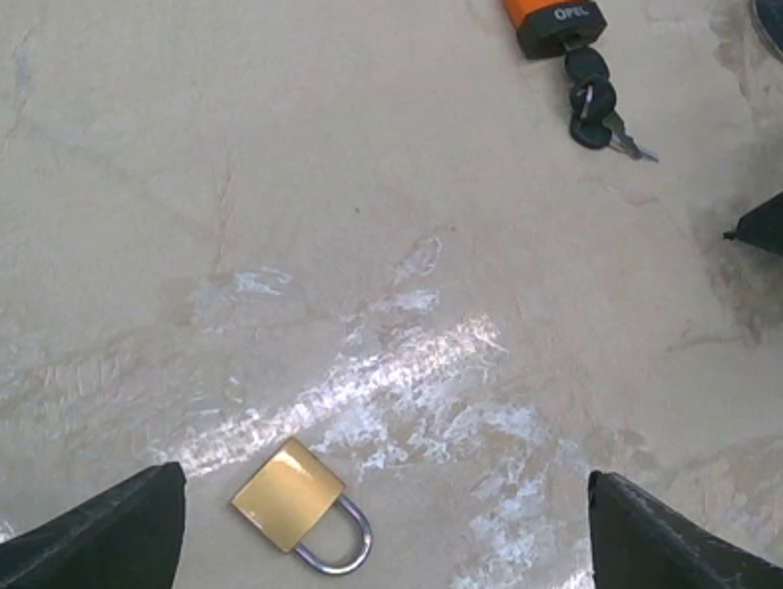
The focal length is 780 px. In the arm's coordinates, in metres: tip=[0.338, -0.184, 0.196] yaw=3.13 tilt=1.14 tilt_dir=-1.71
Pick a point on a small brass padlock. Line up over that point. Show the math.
Small brass padlock: at (291, 492)
Going straight down, the gripper lands at: (285, 537)
Error right in the picture ≈ 0.002 m
Error up in the picture ≈ 0.018 m
Picture right, in the arm's axes = (cos(yaw), sin(yaw)) = (cos(3.13), sin(3.13)) = (-1.000, 0.012)
Picture up, in the arm's axes = (-sin(yaw), cos(yaw)) = (-0.012, -1.000)
Move = error right · picture right + error up · picture up = 0.002 · (-1.000, 0.012) + 0.018 · (-0.012, -1.000) = (-0.002, -0.018) m
New position = tip + move = (0.338, -0.184) + (-0.002, -0.018) = (0.336, -0.202) m
Length of the move = √((-0.002)² + (-0.018)²) = 0.018 m
Lined up already (within 0.02 m)? 0.018 < 0.02, so yes
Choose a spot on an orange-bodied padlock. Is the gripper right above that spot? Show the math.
Orange-bodied padlock: at (553, 12)
Going straight down, the gripper lands at: (285, 537)
Error right in the picture ≈ 0.120 m
Error up in the picture ≈ 0.260 m
Picture right, in the arm's axes = (cos(yaw), sin(yaw)) = (cos(3.13), sin(3.13)) = (-1.000, 0.012)
Picture up, in the arm's axes = (-sin(yaw), cos(yaw)) = (-0.012, -1.000)
Move = error right · picture right + error up · picture up = 0.120 · (-1.000, 0.012) + 0.260 · (-0.012, -1.000) = (-0.123, -0.259) m
New position = tip + move = (0.338, -0.184) + (-0.123, -0.259) = (0.215, -0.443) m
Length of the move = √((-0.123)² + (-0.259)²) = 0.287 m
Lined up (within 0.02 m)? 0.287 ≥ 0.02, so no
